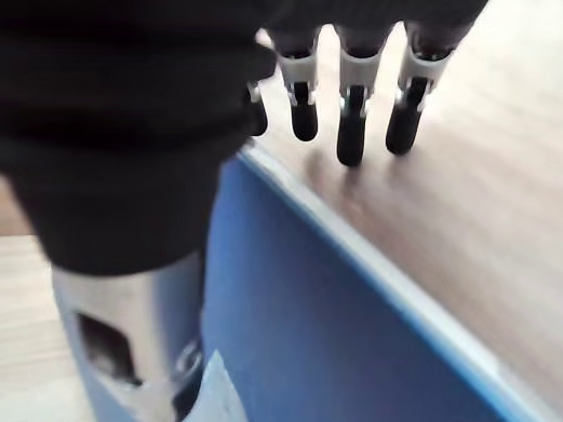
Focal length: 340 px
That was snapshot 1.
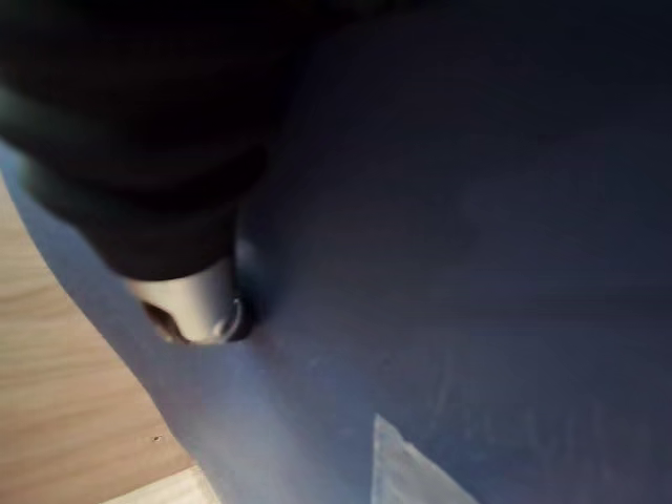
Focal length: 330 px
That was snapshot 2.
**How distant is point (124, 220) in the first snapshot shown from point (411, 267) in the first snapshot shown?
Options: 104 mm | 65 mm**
104 mm

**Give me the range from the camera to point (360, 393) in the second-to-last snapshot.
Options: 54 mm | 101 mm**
101 mm

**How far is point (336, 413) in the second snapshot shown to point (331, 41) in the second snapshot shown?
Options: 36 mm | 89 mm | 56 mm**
89 mm

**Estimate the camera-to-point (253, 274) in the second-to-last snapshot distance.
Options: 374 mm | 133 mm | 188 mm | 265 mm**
133 mm

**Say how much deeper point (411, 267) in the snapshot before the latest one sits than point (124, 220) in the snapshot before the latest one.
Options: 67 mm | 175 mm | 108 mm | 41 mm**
67 mm

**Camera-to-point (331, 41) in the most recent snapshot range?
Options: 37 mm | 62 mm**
62 mm

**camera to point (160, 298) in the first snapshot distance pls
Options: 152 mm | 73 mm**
73 mm

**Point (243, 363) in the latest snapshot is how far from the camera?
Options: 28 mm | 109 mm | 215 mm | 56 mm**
109 mm

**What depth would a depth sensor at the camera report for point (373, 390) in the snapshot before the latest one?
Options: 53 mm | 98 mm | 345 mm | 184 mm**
98 mm

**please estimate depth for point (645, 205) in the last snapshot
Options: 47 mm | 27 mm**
47 mm

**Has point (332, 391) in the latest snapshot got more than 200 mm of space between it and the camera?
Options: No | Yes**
No

